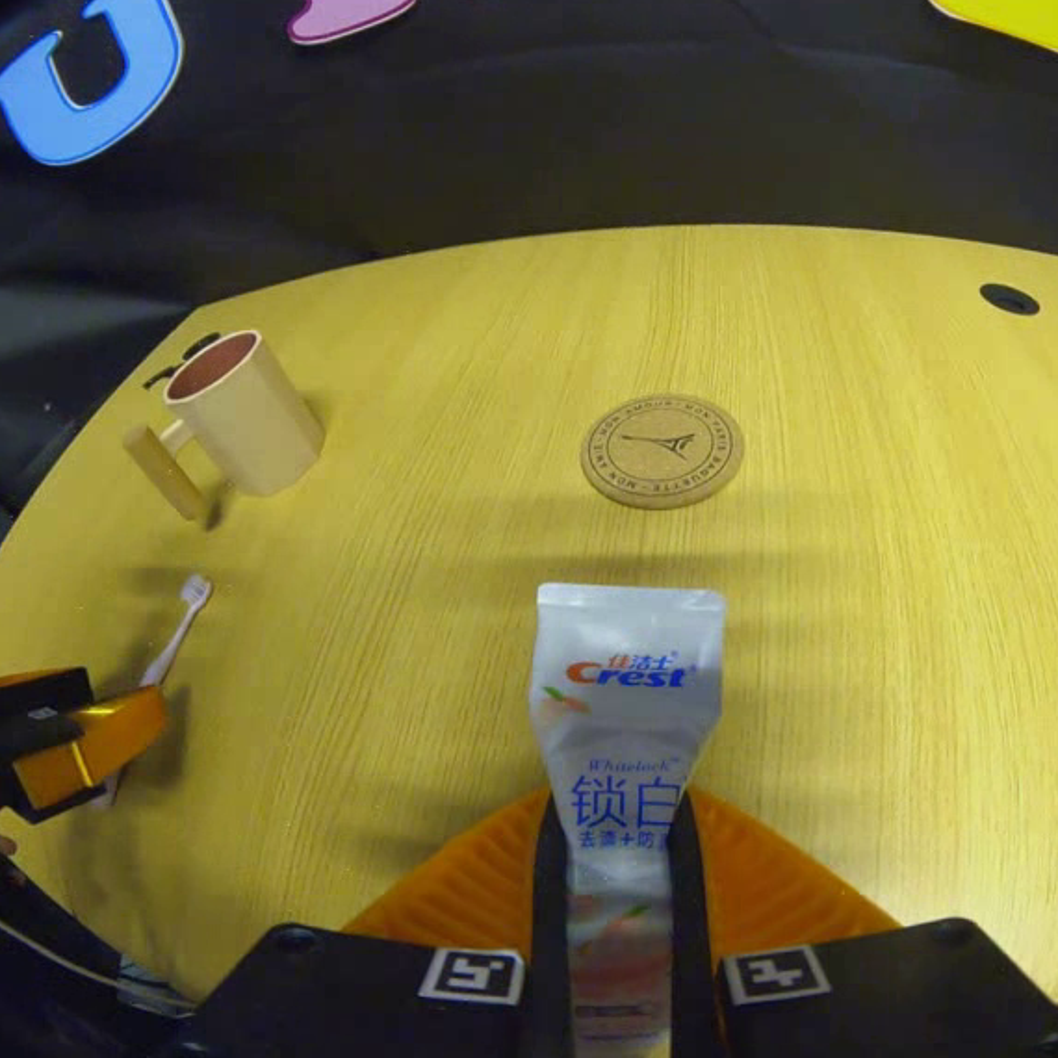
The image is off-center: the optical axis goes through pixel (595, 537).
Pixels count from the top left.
Q1. Output the position of the white toothpaste tube relative to the camera: x, y, z in m, axes x right, y down, z forward.
A1. (0.007, 0.026, 0.133)

Q2. In m, what is the displacement from the camera's optical center to the cup? Use the axes x right, y down, z forward.
A2. (-0.225, -0.095, 0.310)

